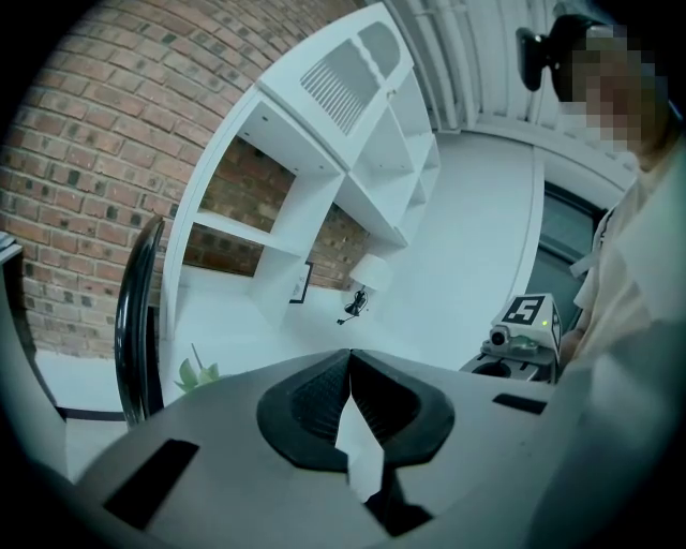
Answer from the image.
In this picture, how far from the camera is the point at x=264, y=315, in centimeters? 46.8 centimeters from the camera.
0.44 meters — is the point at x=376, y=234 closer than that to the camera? No
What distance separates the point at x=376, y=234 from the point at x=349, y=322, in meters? About 0.560 meters.
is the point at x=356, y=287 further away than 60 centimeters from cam Yes
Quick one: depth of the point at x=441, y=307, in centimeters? The depth is 83.9 centimeters.
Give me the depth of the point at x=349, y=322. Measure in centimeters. Around 81.4 centimeters.
